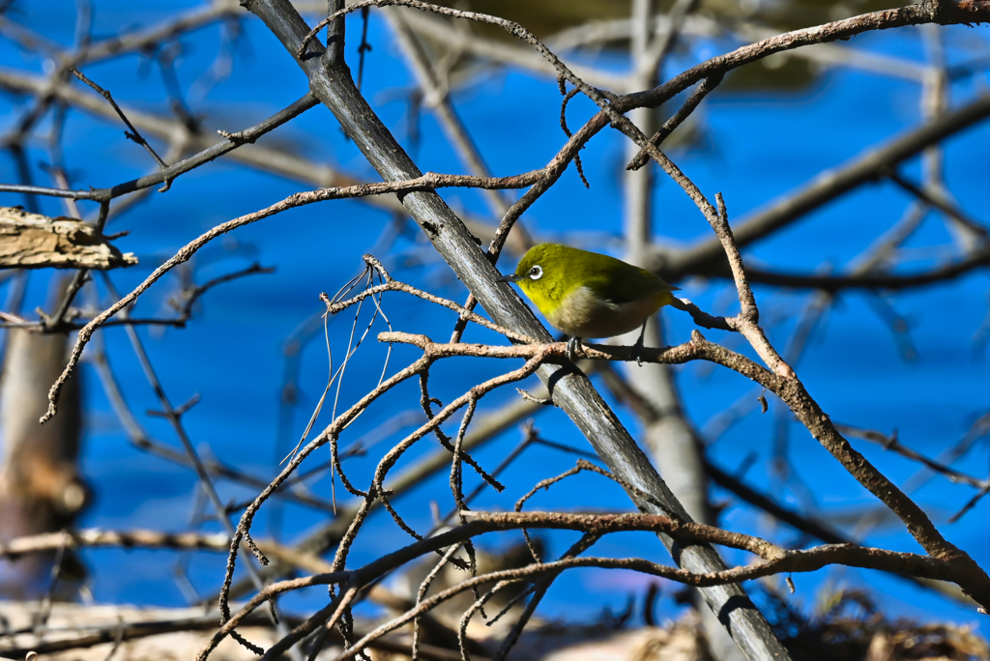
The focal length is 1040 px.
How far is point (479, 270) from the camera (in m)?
0.518
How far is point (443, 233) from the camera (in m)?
0.524
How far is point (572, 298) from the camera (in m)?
0.576
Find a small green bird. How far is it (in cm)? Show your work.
Location: (589, 291)
Opposite edges: (502, 277), (672, 302)
Apparent size = sqrt((672 - 502)^2 + (302 - 277)^2) = 172 px
Physical size ≈ 9.6 cm
Depth = focal length * physical size / apparent size = 1040 * 9.6 / 172 = 58.0 cm
